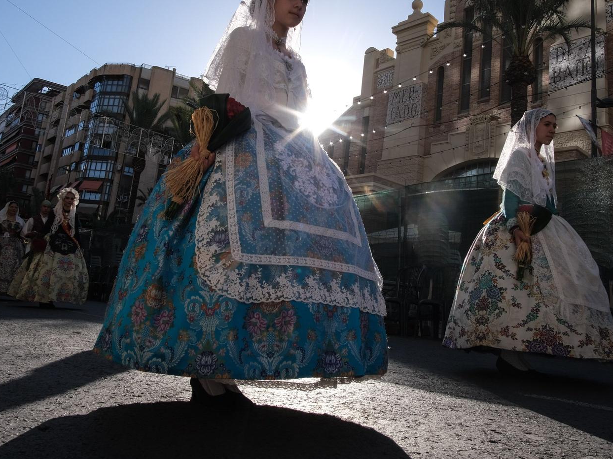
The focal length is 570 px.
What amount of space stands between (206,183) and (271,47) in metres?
0.90

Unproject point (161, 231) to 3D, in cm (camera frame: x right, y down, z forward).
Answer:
(-63, 0, 249)

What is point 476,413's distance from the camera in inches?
105

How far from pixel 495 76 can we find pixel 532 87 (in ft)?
6.26

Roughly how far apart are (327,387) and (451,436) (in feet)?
2.49

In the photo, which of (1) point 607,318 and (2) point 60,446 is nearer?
(2) point 60,446

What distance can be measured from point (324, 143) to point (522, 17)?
11.9 meters

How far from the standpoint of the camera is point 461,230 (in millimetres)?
9210

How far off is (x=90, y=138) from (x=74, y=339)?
2032 cm

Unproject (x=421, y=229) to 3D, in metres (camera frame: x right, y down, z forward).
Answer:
(1.92, -0.01, 9.61)

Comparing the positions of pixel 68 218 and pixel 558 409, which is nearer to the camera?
pixel 558 409

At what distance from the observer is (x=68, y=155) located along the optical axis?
54.7 meters

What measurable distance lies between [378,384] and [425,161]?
2133cm

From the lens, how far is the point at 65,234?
8852 millimetres

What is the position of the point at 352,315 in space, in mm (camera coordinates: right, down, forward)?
(177, 328, 2232)

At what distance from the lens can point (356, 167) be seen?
87.4ft

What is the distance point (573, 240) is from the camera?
438cm

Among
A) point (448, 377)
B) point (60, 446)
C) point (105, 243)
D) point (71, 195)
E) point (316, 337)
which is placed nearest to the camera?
point (60, 446)

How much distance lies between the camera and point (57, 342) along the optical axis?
427 centimetres

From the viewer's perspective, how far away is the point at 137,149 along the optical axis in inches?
951

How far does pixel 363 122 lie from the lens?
2697cm

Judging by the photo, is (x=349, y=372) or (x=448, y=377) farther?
(x=448, y=377)

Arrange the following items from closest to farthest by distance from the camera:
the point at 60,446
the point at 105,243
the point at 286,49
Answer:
1. the point at 60,446
2. the point at 286,49
3. the point at 105,243
